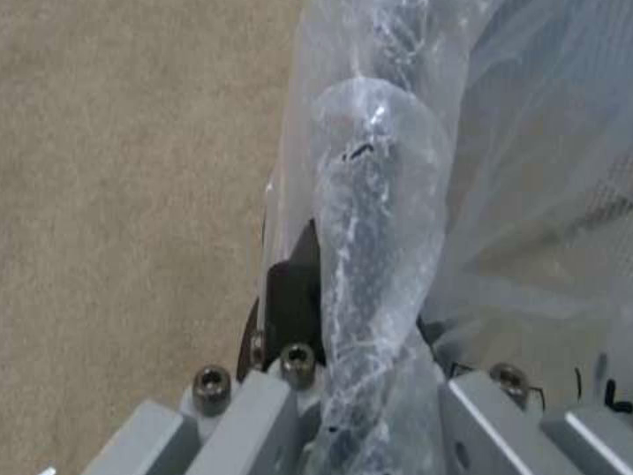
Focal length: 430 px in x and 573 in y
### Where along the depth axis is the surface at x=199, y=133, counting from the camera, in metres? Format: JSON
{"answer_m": 0.536}

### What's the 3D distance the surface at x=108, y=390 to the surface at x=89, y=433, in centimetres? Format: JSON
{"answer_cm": 3.2}

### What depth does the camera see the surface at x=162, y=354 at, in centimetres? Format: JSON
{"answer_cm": 41.7}

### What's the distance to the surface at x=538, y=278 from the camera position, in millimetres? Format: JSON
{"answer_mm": 227}

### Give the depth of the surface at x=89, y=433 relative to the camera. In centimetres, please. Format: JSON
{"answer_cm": 37.4}

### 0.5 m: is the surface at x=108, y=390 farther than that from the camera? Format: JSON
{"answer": false}

